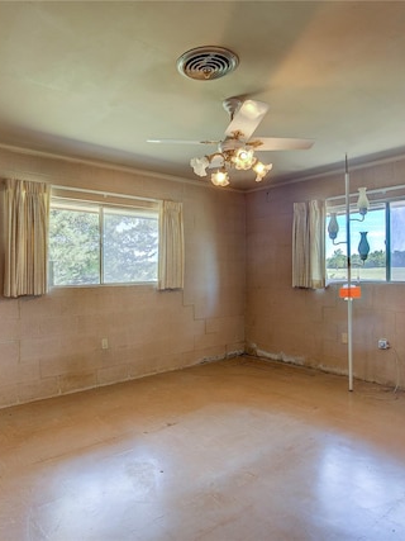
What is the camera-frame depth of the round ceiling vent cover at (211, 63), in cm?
218.9
